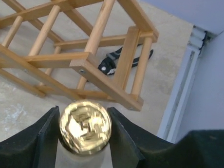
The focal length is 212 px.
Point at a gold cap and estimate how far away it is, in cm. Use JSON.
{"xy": [85, 127], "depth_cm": 11.6}
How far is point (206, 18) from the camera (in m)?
0.516
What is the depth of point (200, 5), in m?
0.492
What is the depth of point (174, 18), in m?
0.547
